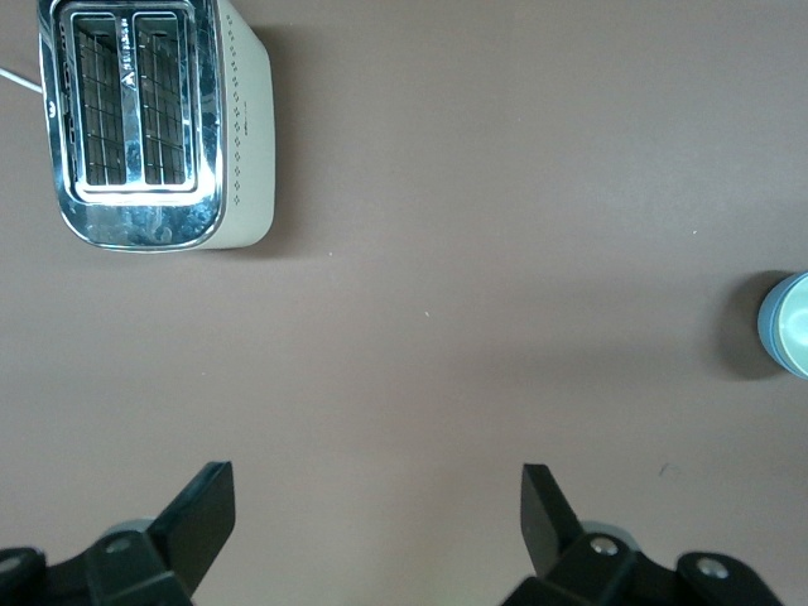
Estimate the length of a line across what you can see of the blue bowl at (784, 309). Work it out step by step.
Actual size ≈ 10.0 cm
Opposite edges: (782, 280), (782, 366)
Size in pixels = 366 - 280 = 86 px
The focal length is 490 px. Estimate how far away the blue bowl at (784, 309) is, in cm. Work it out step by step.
Depth = focal length × actual size / size in pixels = 490 × 10.0 / 86 = 57.0 cm
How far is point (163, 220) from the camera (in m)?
0.428
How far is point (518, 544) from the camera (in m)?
0.652
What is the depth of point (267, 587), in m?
0.668
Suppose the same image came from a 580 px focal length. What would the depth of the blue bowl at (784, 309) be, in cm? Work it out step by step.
Depth = focal length × actual size / size in pixels = 580 × 10.0 / 86 = 67.4 cm
